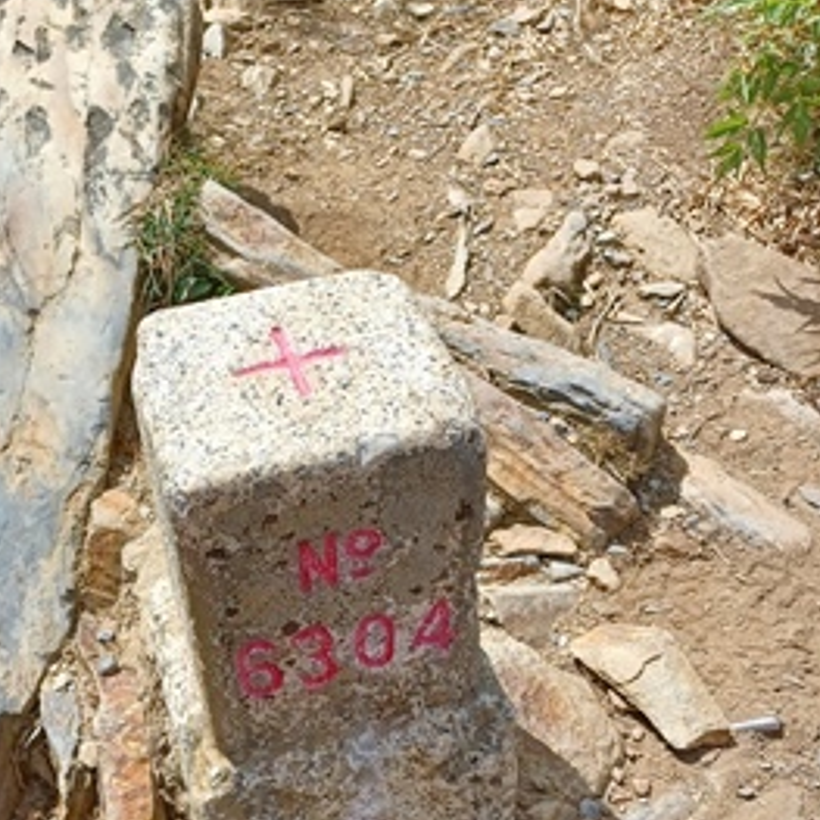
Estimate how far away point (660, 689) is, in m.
0.983
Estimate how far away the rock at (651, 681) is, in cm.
99.5
